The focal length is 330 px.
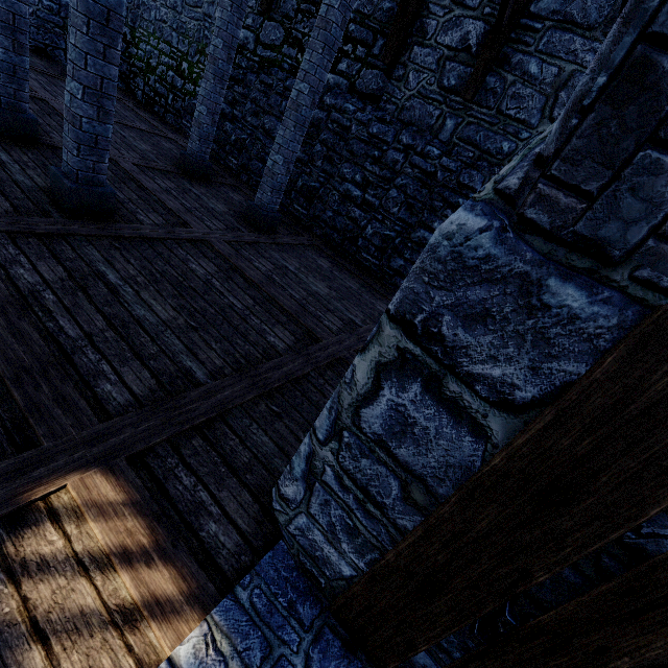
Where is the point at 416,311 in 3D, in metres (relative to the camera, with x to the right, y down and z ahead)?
(0.34, -0.09, 1.36)

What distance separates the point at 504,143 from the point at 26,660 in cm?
847

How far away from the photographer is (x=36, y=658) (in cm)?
142

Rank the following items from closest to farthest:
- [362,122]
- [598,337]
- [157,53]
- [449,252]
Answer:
[598,337], [449,252], [362,122], [157,53]

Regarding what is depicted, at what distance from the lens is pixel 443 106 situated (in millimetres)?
6887

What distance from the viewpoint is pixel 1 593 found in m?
1.52

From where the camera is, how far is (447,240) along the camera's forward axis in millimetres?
1252

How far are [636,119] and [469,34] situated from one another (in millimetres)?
7777

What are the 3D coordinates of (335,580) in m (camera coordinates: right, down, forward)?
(0.01, 1.41, 1.91)

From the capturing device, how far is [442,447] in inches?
55.0

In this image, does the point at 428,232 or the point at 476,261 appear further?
the point at 428,232

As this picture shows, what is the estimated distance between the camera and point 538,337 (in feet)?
3.71

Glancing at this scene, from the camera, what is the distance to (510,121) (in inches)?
249

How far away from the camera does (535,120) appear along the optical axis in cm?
611

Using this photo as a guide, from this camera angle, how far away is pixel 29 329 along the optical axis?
8.61 feet

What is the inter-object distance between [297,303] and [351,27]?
23.4ft

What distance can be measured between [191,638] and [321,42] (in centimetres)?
737

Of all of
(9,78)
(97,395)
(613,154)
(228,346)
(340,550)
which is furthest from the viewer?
(9,78)

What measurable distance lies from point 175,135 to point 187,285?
9.07 metres

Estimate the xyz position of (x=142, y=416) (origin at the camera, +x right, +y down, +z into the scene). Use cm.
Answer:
(-141, 61, 246)

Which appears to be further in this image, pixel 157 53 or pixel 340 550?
pixel 157 53

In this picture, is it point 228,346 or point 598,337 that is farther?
point 228,346

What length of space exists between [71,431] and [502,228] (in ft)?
8.80
